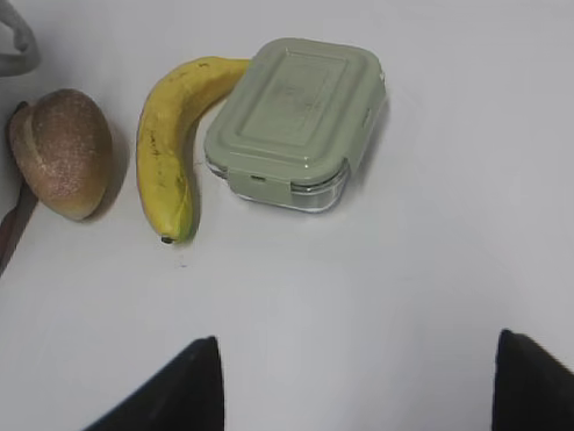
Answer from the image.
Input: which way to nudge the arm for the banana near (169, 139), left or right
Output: left
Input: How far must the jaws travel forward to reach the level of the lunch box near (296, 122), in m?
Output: about 0.299 m
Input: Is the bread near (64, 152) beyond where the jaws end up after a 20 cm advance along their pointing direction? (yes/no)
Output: yes
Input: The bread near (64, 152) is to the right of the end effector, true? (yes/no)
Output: no
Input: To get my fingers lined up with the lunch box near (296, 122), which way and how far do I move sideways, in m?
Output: 0.036 m to the left
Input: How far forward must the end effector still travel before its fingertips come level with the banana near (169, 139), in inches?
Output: about 13.1 in
